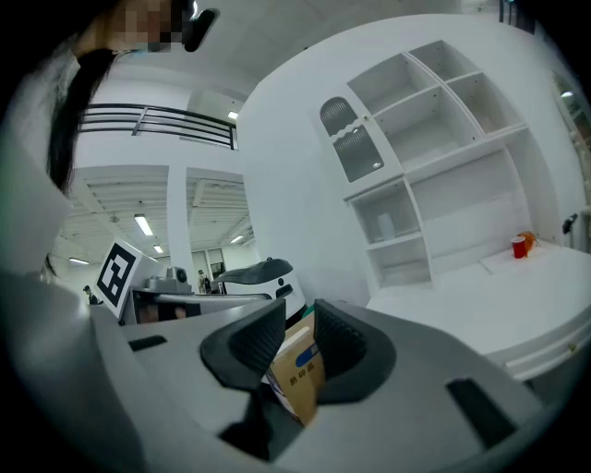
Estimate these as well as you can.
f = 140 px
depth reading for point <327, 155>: 2 ft
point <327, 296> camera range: 3 ft
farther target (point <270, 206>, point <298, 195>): Point <270, 206>
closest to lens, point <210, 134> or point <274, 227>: Point <274, 227>
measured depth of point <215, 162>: 5 ft
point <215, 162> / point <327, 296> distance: 7 ft
